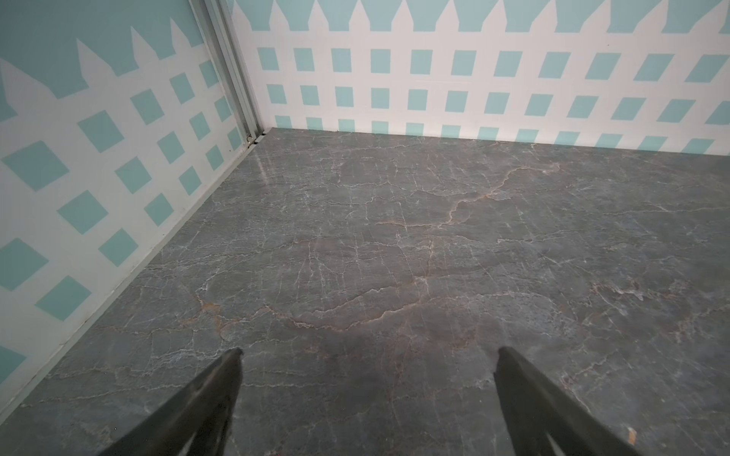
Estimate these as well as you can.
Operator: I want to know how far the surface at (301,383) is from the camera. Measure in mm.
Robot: About 173 millimeters from the camera.
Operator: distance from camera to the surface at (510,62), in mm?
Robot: About 356 millimeters from the camera.
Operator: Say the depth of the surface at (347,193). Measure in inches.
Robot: Its depth is about 12.4 inches.
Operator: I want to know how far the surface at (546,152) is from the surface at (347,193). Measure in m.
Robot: They're about 0.286 meters apart.
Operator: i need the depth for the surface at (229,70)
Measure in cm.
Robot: It's about 40.7 centimeters away.
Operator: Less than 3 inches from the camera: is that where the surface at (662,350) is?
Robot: no
